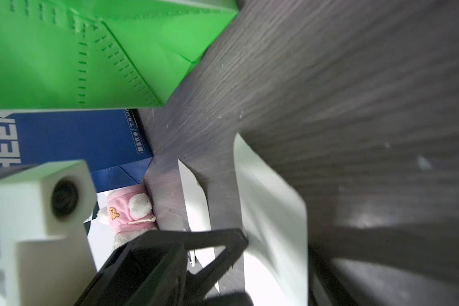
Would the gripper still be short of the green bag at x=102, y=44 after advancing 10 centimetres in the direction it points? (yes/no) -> no
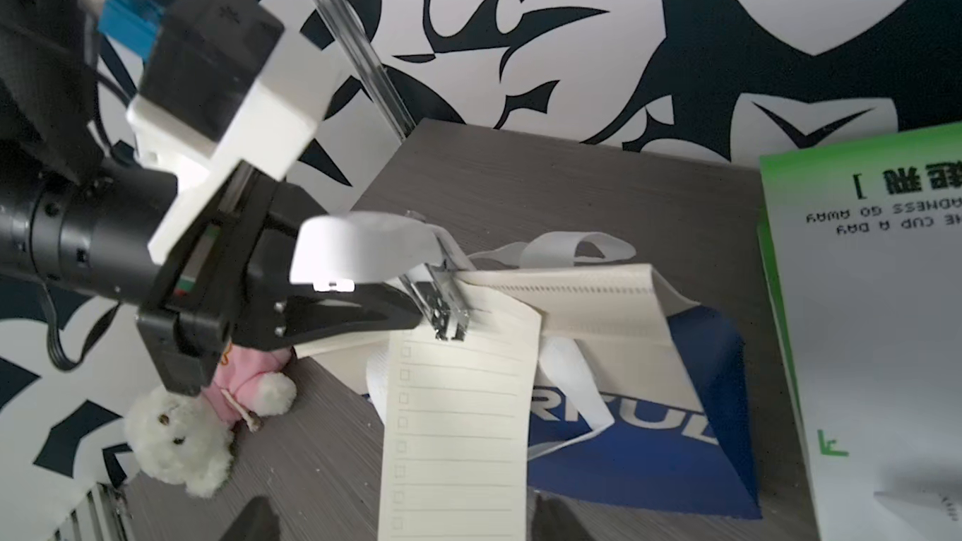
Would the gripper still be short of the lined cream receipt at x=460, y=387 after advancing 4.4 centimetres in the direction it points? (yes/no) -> yes
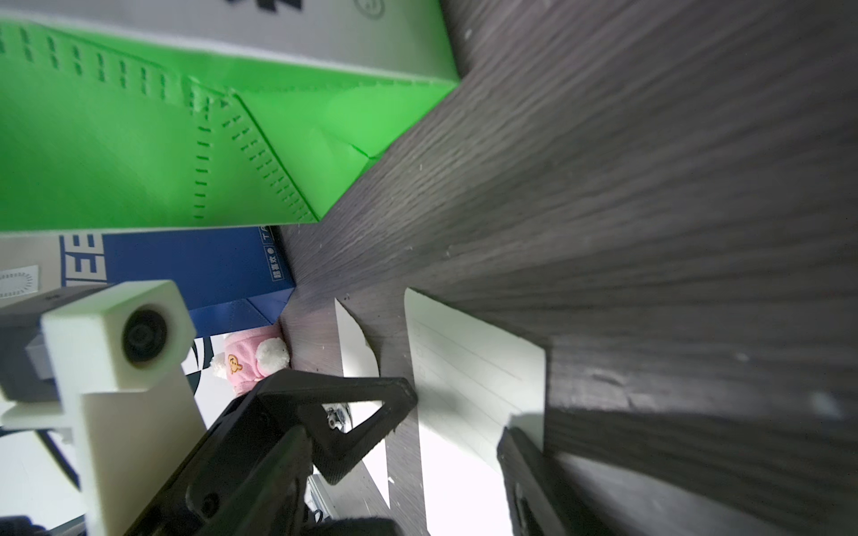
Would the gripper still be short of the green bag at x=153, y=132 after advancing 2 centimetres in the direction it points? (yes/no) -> yes
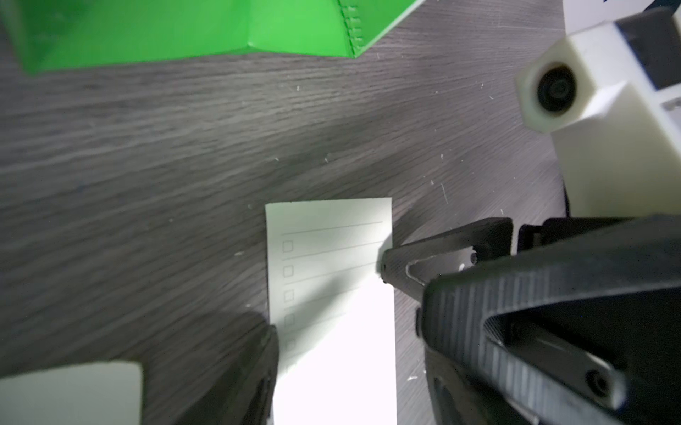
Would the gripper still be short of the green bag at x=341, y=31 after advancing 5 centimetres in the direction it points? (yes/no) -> yes
